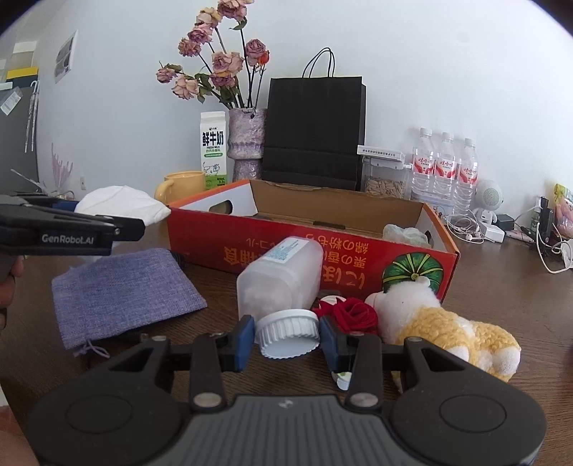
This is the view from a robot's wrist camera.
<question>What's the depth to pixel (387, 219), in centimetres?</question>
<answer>Roughly 43.2 centimetres</answer>
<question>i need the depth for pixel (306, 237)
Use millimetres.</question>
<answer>Roughly 250 millimetres</answer>
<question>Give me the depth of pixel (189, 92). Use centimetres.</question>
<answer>Roughly 58.2 centimetres</answer>
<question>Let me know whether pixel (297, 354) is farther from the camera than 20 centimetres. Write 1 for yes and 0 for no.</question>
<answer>0</answer>
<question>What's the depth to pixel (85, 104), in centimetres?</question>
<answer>Roughly 103.9 centimetres</answer>
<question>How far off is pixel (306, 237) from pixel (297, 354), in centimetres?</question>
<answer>Roughly 12.9 centimetres</answer>
